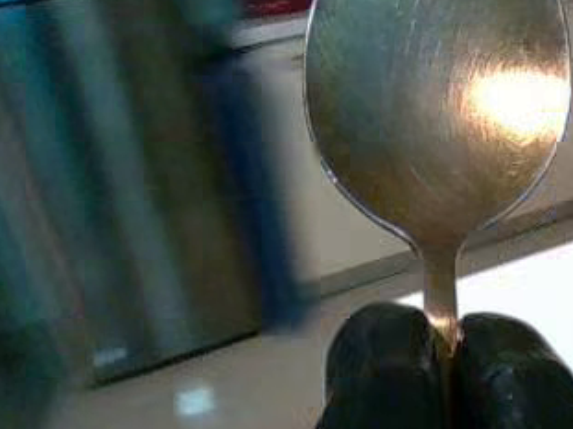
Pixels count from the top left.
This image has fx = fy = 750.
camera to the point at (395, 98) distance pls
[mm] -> Somewhere near 113 millimeters.
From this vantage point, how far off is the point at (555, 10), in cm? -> It's about 11.4 centimeters away.
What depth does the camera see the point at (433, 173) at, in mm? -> That's 110 millimeters.
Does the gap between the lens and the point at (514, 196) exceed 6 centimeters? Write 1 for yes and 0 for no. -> 1
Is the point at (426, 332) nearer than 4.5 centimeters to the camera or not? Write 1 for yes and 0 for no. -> 0
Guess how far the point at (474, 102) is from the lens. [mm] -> The camera is 111 millimeters from the point at (474, 102).
